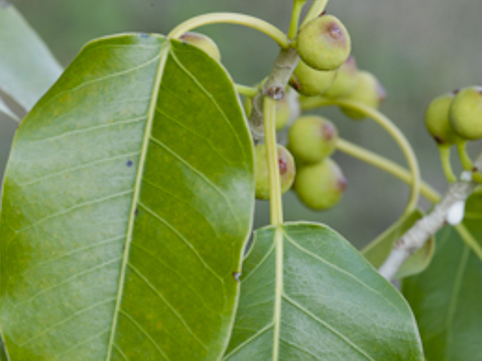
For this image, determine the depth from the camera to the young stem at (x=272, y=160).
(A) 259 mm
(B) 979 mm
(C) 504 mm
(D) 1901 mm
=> A
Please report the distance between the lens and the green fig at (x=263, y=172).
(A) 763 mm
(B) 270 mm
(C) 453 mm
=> B
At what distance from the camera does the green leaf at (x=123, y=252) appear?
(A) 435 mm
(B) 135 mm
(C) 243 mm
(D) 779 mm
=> C
